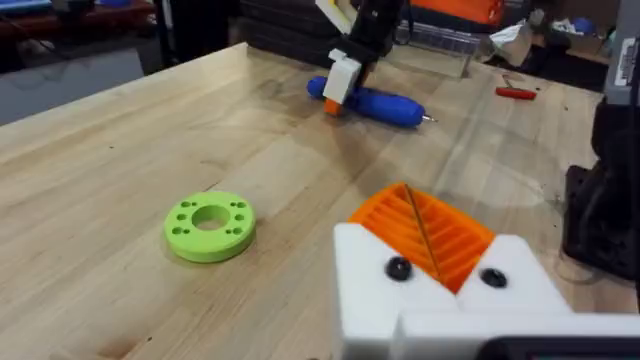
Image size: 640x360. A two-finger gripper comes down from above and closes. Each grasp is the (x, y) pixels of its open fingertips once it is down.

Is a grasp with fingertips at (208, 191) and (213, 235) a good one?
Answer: Yes

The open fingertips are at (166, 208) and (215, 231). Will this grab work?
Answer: Yes

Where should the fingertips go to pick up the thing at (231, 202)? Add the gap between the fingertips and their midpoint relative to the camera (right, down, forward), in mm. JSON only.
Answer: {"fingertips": [[207, 275], [211, 227]], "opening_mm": 62, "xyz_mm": [-106, 65, 357]}

